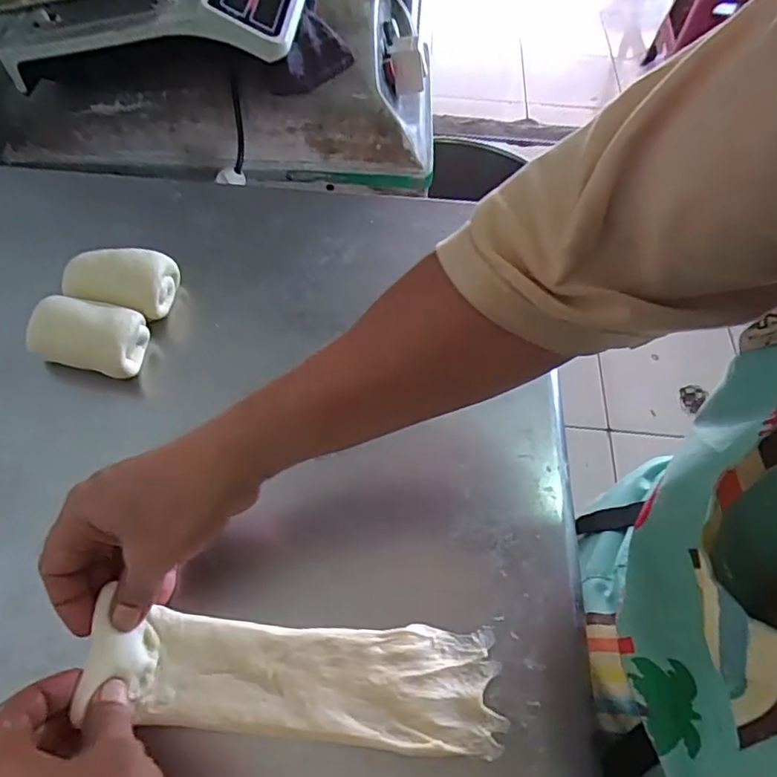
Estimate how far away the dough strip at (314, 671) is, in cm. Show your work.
Edge pixels: (77, 681), (508, 722)
Real size ≈ 25.9 cm
Size in the image = √((508 − 77)² + (722 − 681)²) = 433 px
Focal length ≈ 560 px
Depth = focal length × real size ÷ size in the image = 560 × 25.9 ÷ 433 = 33.5 cm
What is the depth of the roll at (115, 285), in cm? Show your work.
Edge pixels: (69, 261), (176, 292)
Real size ≈ 9.4 cm
Size in the image = √((176 − 69)² + (292 − 261)²) = 111 px
Depth = focal length × real size ÷ size in the image = 560 × 9.4 ÷ 111 = 47.4 cm
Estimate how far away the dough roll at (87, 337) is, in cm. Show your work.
Edge pixels: (28, 321), (146, 349)
Real size ≈ 9.7 cm
Size in the image = √((146 − 28)² + (349 − 321)²) = 121 px
Depth = focal length × real size ÷ size in the image = 560 × 9.7 ÷ 121 = 44.9 cm
